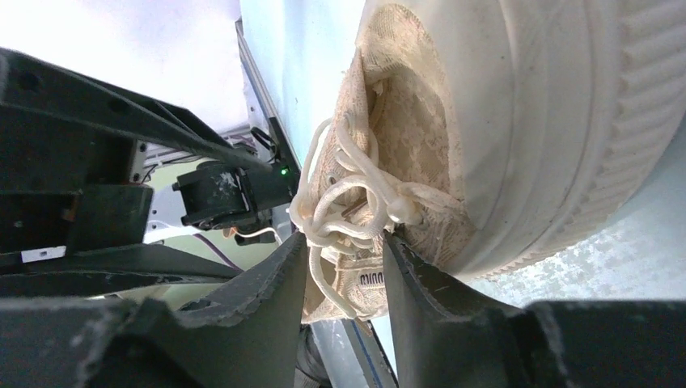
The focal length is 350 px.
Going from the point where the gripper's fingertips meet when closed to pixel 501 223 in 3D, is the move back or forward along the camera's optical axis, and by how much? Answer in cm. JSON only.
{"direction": "back", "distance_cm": 4.8}

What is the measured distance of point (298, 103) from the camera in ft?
1.292

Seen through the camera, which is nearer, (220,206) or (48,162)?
(48,162)

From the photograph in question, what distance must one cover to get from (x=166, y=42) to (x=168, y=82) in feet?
0.291

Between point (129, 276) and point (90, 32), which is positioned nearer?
point (129, 276)

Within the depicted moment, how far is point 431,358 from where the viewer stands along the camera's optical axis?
62 mm

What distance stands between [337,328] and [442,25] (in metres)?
0.518

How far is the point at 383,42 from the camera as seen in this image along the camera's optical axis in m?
0.117

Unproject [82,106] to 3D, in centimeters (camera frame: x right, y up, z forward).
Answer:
(-12.0, 4.0, 15.7)

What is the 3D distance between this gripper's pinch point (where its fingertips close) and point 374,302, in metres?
0.045

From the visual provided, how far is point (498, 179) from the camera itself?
9.5 centimetres

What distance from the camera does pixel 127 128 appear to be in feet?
0.557

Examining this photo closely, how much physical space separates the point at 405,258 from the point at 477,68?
2.22 inches

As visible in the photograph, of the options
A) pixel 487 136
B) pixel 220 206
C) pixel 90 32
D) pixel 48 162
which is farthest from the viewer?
pixel 90 32

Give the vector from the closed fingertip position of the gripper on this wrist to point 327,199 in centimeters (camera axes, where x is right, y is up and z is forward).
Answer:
(-0.8, 1.6, 0.5)

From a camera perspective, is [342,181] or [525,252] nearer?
[525,252]

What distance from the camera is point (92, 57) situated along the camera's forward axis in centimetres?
55.4

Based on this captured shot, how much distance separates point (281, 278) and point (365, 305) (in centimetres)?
9.4

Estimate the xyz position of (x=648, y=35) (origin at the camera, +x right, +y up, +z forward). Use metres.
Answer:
(0.063, 0.033, 0.072)

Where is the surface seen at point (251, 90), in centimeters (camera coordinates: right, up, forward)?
(-17.5, 19.3, 64.6)

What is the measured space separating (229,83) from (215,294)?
0.718 m

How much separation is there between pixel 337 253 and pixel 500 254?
0.258ft

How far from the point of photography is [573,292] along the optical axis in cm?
12.7

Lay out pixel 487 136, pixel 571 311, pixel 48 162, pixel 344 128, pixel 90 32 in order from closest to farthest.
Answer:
pixel 571 311 < pixel 487 136 < pixel 344 128 < pixel 48 162 < pixel 90 32

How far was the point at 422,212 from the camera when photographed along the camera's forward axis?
12.1 cm

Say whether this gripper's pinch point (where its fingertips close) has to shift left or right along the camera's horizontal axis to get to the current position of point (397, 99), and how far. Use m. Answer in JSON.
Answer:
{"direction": "right", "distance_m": 0.020}

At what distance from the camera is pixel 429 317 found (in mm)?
62
